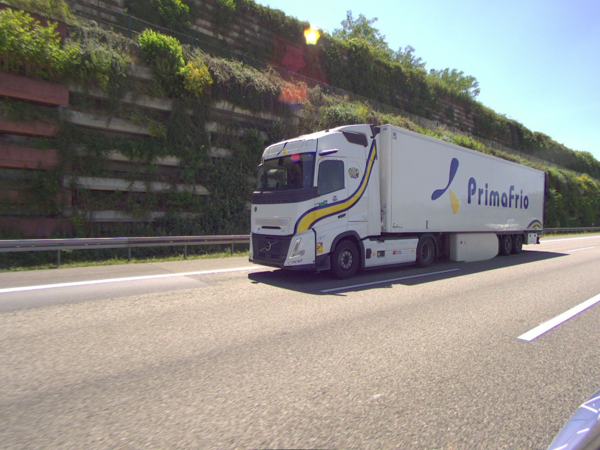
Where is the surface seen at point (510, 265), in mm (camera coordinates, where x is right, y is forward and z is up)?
(6802, 12157, -1268)

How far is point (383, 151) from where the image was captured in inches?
403

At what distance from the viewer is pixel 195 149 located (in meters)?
17.4

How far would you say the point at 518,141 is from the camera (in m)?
59.6

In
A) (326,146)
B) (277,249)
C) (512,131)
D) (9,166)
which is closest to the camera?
(326,146)

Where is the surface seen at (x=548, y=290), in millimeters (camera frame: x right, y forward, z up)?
(5237, 7964, -1325)

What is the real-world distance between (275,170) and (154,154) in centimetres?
813

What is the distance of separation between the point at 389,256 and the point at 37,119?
1325cm

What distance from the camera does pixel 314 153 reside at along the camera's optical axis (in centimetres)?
914

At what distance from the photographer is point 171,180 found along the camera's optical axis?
53.7 feet

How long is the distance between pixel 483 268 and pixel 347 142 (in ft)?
19.0

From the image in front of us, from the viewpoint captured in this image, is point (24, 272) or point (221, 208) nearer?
point (24, 272)

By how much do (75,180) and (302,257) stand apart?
10177 mm

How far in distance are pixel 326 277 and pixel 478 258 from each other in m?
7.77

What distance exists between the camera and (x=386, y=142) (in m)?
10.7

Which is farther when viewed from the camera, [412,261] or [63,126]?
[63,126]

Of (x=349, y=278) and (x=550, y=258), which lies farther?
(x=550, y=258)

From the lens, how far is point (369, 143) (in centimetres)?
986

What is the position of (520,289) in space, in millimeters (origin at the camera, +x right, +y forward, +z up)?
(4680, 7991, -1317)

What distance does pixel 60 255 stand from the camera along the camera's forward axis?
11091 mm

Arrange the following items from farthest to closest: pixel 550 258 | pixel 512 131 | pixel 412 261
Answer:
1. pixel 512 131
2. pixel 550 258
3. pixel 412 261

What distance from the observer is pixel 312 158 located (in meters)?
9.51

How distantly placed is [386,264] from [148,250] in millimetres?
9125
